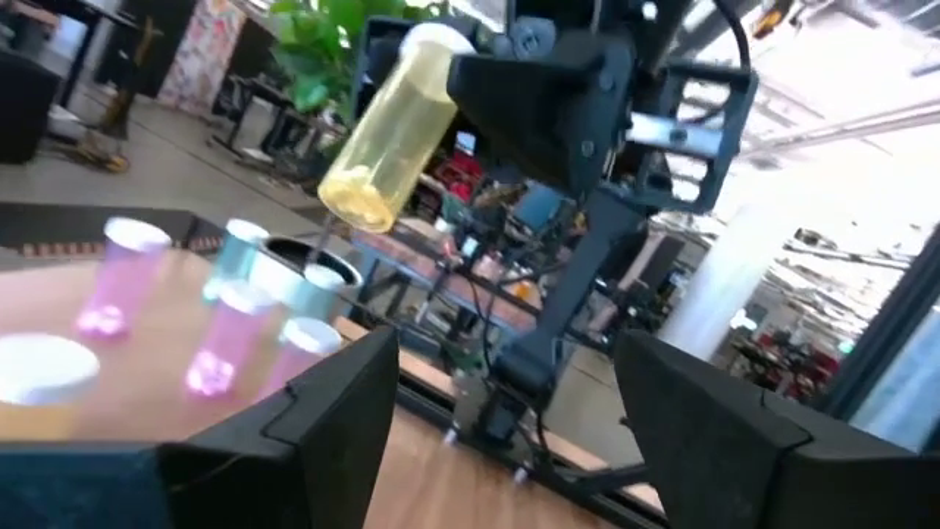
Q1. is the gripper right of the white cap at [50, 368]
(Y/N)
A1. Y.

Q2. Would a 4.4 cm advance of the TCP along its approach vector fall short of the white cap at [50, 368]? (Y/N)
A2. N.

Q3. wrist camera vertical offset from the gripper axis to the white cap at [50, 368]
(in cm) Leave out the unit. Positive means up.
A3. -1.9

